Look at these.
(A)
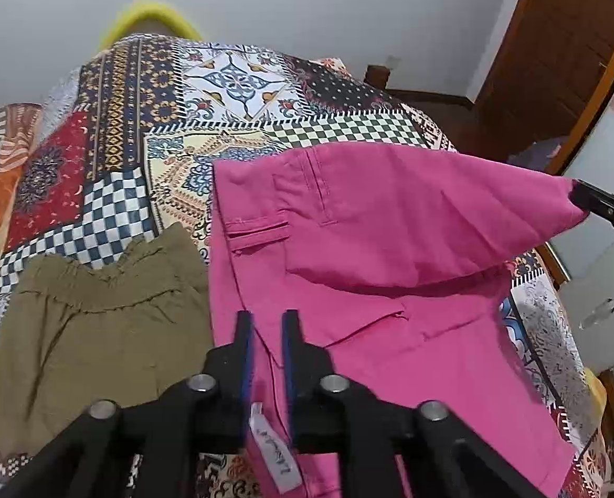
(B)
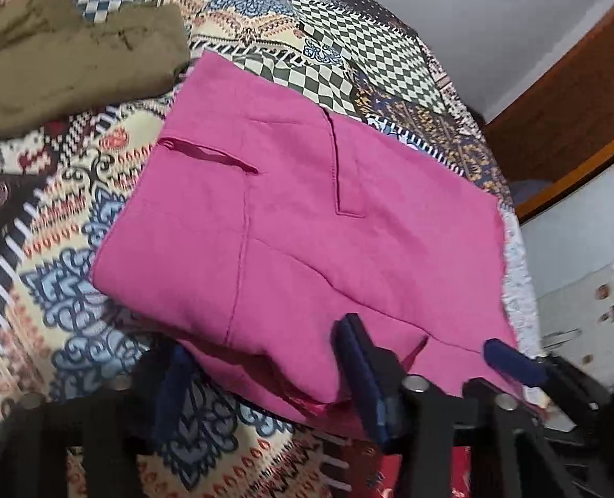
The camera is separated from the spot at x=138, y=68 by 17.5 centimeters.
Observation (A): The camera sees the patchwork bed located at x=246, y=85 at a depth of 48.8 centimeters.
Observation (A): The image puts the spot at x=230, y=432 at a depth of 6.4 centimeters.
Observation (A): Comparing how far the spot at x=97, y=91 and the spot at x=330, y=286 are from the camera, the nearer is the spot at x=330, y=286.
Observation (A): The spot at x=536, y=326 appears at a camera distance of 34.4 centimeters.
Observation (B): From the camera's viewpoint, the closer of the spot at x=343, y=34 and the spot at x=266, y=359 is the spot at x=266, y=359.
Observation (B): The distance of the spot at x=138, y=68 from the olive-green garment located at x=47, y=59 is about 9.6 centimeters.
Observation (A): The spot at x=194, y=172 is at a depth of 34.7 centimeters.
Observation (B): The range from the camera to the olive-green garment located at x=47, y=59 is 16.2 centimeters.
